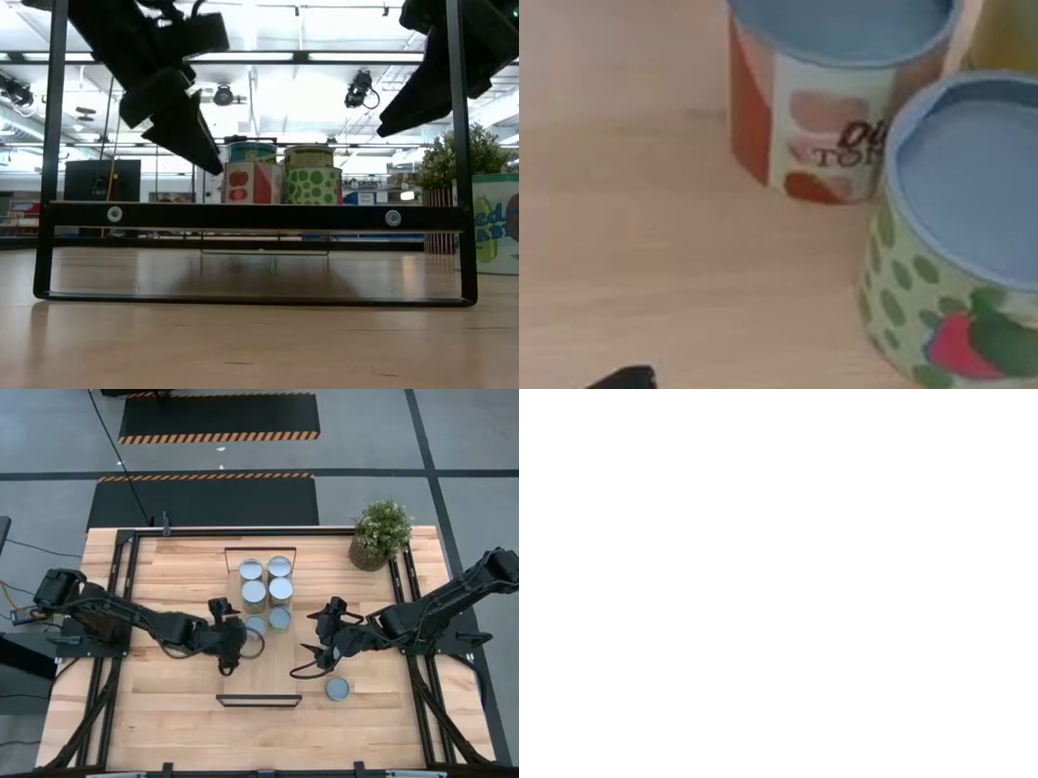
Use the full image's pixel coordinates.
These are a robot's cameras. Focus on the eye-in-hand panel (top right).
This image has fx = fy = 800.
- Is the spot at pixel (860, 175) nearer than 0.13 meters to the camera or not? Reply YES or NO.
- NO.
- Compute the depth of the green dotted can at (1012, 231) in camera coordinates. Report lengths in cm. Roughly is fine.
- Approx. 17 centimeters.
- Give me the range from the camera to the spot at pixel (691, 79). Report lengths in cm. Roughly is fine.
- Approx. 27 centimeters.
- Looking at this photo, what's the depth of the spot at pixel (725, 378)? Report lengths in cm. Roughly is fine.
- Approx. 21 centimeters.
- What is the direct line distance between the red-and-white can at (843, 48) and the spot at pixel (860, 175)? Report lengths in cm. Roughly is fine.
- Approx. 4 centimeters.
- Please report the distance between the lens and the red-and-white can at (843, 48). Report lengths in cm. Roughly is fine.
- Approx. 21 centimeters.
